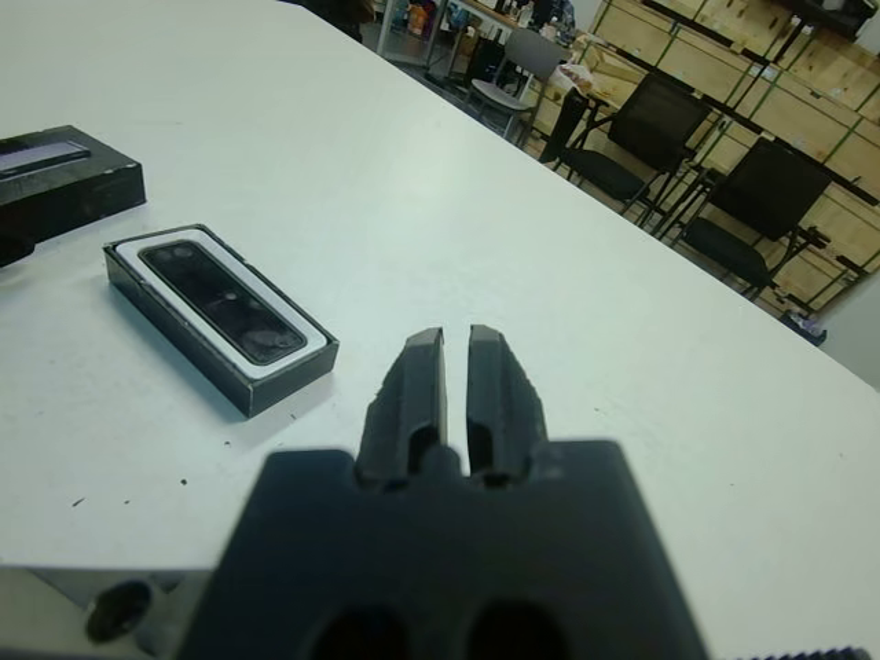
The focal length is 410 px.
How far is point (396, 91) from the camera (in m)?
0.599
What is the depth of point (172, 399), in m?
0.172
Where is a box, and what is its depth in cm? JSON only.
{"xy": [249, 337], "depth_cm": 18.2}
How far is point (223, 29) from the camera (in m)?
0.525
